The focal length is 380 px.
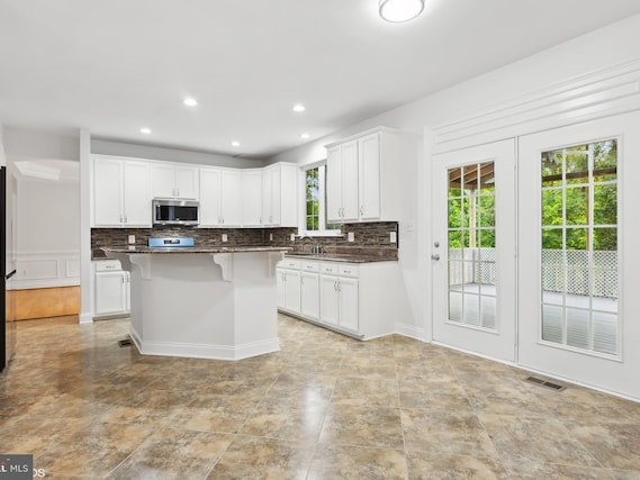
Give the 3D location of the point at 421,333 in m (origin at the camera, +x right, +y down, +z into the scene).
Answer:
(1.12, 1.03, 4.20)

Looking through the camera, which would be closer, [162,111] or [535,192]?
[535,192]

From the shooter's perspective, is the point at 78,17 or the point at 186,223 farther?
the point at 186,223

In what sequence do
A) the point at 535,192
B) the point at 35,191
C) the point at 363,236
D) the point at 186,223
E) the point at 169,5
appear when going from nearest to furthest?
the point at 169,5, the point at 535,192, the point at 363,236, the point at 186,223, the point at 35,191

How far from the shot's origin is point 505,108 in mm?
3388

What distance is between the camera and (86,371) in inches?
128

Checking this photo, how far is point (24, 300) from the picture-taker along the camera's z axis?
681 centimetres

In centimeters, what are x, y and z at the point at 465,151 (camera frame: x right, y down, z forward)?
(143, -87, 374)

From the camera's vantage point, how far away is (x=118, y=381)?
300 centimetres

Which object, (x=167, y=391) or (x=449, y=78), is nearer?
(x=167, y=391)

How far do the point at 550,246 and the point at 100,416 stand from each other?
11.6ft

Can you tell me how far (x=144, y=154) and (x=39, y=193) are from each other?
391 centimetres

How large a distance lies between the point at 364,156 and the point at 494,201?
158cm

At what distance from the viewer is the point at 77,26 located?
2672 millimetres

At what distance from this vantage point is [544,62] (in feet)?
10.3

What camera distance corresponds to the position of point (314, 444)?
6.87 feet

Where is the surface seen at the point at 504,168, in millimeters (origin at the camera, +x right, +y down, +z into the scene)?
(1652, -644, 3413)

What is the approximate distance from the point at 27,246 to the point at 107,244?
372 cm

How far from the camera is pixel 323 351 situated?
3.81 m

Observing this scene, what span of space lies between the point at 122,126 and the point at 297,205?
2782mm

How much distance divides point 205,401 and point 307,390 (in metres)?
0.73

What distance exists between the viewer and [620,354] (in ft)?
8.94

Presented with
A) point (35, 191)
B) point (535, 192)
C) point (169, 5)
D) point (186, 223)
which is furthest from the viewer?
point (35, 191)
